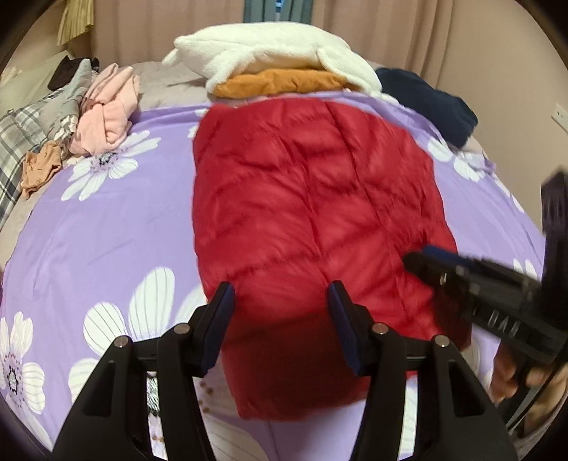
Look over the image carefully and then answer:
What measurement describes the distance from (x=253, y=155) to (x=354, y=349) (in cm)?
13.5

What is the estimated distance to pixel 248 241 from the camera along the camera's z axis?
5.05 inches

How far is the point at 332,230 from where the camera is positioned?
0.432ft

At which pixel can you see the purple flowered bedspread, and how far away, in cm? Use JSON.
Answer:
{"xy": [107, 231], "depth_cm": 23.1}

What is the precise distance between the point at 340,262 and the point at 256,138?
0.108 meters

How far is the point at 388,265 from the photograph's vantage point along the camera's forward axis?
130mm

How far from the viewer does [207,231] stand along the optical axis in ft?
0.474

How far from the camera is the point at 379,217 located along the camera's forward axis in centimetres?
14.4

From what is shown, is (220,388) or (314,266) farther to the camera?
(220,388)

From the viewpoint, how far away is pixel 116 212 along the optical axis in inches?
9.94

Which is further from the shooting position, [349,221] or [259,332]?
[349,221]

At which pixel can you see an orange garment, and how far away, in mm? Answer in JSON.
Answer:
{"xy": [284, 83], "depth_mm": 396}

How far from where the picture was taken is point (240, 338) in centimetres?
10.7

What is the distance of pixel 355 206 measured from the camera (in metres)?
0.139

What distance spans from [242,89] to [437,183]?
1.447 ft

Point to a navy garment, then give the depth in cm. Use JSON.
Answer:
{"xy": [430, 103], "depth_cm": 41.0}

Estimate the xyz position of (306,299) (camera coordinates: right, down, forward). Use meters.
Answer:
(0.011, 0.035, 0.112)

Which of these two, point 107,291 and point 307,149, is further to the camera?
point 107,291

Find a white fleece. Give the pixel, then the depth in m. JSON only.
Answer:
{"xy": [270, 46], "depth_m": 0.354}

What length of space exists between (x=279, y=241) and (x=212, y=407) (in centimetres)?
15.0

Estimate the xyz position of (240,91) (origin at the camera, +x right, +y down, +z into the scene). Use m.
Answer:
(-0.094, -0.300, 0.385)
